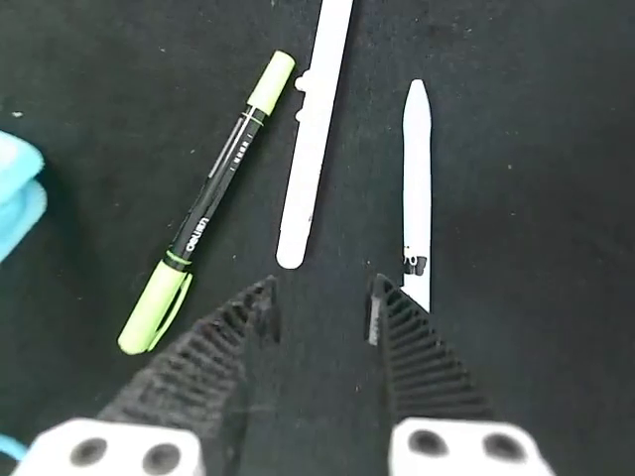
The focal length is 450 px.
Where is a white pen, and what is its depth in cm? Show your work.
Pixel: (417, 188)
Opposite edges: (403, 195), (431, 195)
Apparent span = 431 − 403 = 28 px
Actual span ≈ 1.2 cm
Depth = focal length × actual span / apparent span = 450 × 1.2 / 28 = 19.3 cm
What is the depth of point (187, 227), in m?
0.190
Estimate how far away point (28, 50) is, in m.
0.193
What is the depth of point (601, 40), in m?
0.203
